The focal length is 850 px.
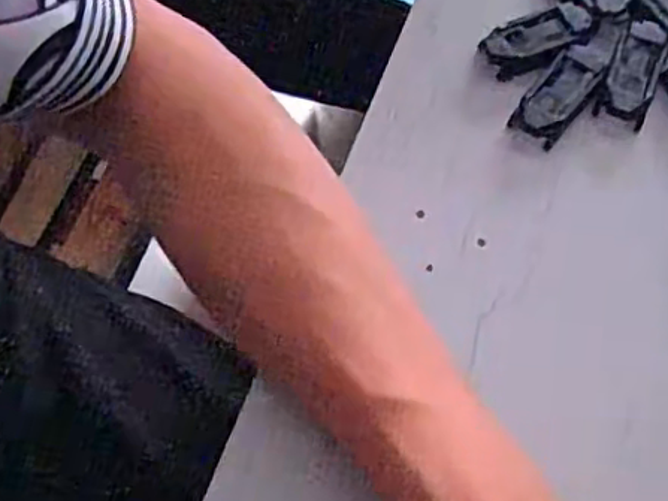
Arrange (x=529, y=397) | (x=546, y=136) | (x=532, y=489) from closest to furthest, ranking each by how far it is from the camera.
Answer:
(x=532, y=489) → (x=529, y=397) → (x=546, y=136)

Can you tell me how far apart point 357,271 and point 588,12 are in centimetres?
17.7

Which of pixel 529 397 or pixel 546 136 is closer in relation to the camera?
pixel 529 397

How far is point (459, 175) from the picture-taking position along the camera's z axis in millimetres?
347

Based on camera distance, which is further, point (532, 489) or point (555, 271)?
point (555, 271)

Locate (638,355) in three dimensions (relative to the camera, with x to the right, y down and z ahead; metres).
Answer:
(0.115, 0.039, 0.315)

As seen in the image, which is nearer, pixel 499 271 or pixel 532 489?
pixel 532 489

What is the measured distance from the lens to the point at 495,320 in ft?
1.05

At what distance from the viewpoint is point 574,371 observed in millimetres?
312

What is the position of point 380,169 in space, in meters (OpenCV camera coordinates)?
(0.020, -0.034, 0.350)

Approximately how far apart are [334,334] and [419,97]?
142 mm

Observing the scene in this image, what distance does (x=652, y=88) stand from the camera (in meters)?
0.35

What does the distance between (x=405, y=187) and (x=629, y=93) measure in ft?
0.35

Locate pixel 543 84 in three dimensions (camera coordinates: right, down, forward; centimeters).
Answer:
(9.0, -7.1, 35.3)

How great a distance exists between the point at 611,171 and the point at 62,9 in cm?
22.0

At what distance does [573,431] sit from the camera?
0.995 feet

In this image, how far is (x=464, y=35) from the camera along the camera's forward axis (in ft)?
1.25

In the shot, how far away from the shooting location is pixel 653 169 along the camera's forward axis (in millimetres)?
343

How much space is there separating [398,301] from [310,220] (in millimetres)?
41

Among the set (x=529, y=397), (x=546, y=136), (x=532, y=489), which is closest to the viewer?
(x=532, y=489)

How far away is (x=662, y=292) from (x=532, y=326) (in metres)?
0.05

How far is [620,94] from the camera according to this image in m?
0.35

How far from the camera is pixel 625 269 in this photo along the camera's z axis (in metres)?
0.33
